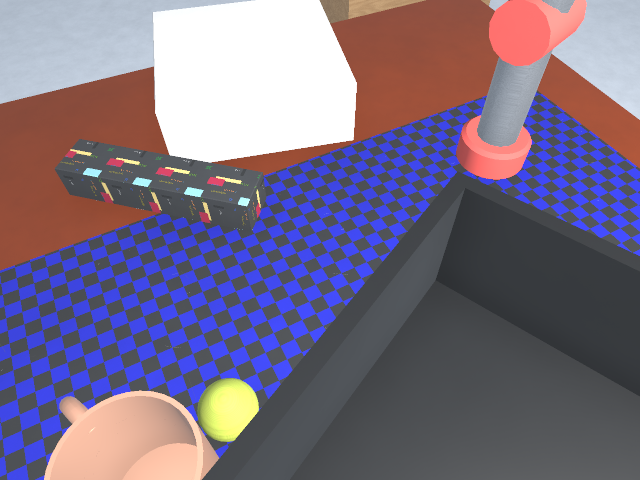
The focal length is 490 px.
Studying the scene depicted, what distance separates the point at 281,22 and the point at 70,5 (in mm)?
2005

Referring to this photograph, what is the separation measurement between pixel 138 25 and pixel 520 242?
207.8cm

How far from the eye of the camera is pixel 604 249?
0.310 metres

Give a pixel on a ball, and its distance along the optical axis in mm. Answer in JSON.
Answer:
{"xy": [226, 408], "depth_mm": 329}

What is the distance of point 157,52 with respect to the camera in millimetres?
532

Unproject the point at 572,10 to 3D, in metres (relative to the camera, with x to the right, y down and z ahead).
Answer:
(0.201, -0.183, 0.394)

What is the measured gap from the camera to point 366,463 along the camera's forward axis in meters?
0.343

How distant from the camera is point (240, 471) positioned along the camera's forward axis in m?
0.233

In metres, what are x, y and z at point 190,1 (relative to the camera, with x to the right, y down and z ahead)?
(-0.559, -1.029, 2.128)

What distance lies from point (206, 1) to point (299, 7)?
5.819 feet

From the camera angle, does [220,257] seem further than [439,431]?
Yes

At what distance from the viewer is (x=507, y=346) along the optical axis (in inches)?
15.60

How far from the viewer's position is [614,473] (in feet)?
1.109

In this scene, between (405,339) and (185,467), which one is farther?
(405,339)

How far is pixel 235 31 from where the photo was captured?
0.557 m

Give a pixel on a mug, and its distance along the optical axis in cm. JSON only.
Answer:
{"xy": [130, 441], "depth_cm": 32.1}

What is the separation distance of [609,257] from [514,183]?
0.217m

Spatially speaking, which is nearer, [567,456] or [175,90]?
[567,456]

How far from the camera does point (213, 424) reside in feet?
1.078
